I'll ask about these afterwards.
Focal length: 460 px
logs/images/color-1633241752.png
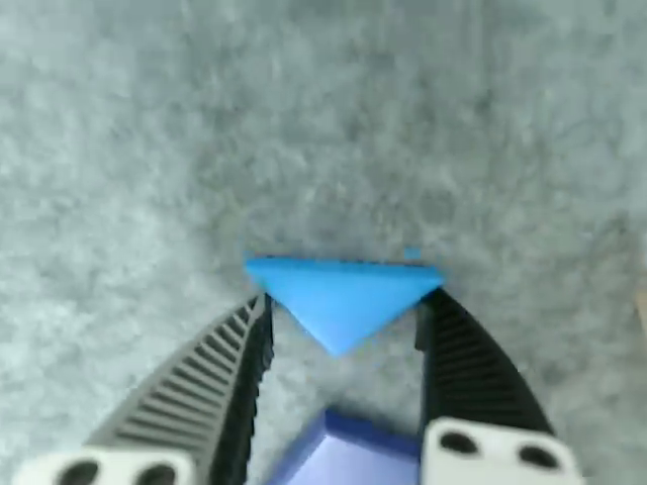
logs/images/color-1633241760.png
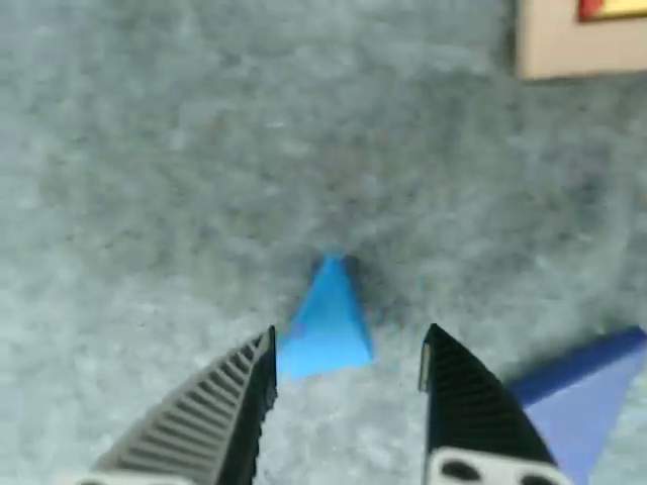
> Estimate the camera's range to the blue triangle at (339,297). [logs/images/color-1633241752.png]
0.119 m
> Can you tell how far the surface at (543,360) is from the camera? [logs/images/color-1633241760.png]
0.129 m
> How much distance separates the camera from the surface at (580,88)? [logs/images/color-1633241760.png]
0.105 m
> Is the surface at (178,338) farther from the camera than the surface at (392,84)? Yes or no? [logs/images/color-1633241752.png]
yes
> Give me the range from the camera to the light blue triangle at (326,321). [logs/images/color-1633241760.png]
0.125 m
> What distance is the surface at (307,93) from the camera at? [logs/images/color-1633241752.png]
0.104 m
